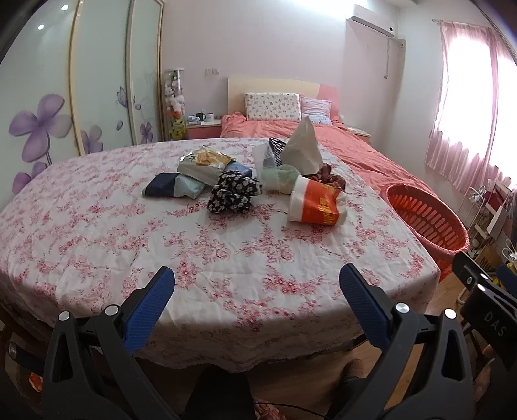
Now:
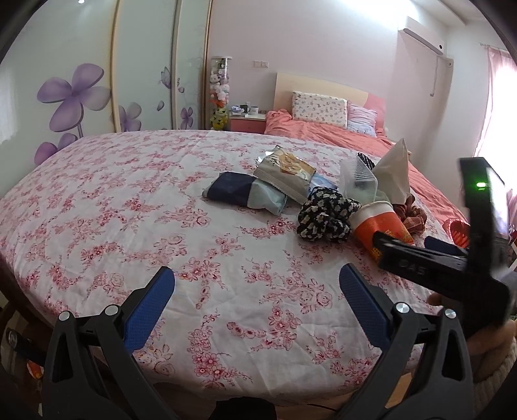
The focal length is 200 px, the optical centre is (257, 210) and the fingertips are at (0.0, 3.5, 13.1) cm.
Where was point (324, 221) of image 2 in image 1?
[222, 194]
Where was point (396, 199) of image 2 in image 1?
[307, 170]
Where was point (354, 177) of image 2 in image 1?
[263, 158]
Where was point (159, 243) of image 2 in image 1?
[110, 230]
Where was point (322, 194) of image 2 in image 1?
[226, 176]
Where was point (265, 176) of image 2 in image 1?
[185, 170]
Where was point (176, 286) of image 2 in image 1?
[119, 254]
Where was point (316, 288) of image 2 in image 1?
[217, 246]
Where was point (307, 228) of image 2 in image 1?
[212, 203]
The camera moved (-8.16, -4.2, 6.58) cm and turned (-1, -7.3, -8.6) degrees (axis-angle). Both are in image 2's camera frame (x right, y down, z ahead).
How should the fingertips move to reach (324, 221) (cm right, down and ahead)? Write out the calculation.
Match in image 1: (222, 194)
Lens distortion: small
With the camera's turn undone = (222, 194) rotated by (1, 7.3, 8.6) degrees = (251, 188)
Parallax in x = 251 - 324 = -73 px
Pixels from centre = 251 - 257 = -6 px
Depth = (focal length * move right - pixels from centre * move ahead) / parallax = (200 * (-8.16) - (-6) * 6.58) / (-73) = (-1632 - (-39.48)) / (-73) = -1592.52 / (-73) = 21.8 cm
Right of the camera ~ 7.6 cm
Down from the camera ~ 1.2 cm
From the fingertips = (right, down, depth) - fingertips = (7.6, 1.2, 21.8) - (0.0, 3.5, 13.1) = (7.6, -2.3, 8.7) cm
Is that point where the fingertips would close? no
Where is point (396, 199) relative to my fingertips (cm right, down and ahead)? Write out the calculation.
Match in image 1: (307, 170)
Lens distortion: too large to triangulate
Depth ~ 26.8 cm
Right of the camera ~ 22.6 cm
Down from the camera ~ -1.8 cm
From the fingertips = (right, down, depth) - fingertips = (22.6, -1.8, 26.8) - (0.0, 3.5, 13.1) = (22.6, -5.3, 13.7) cm
Is that point where the fingertips would close? no
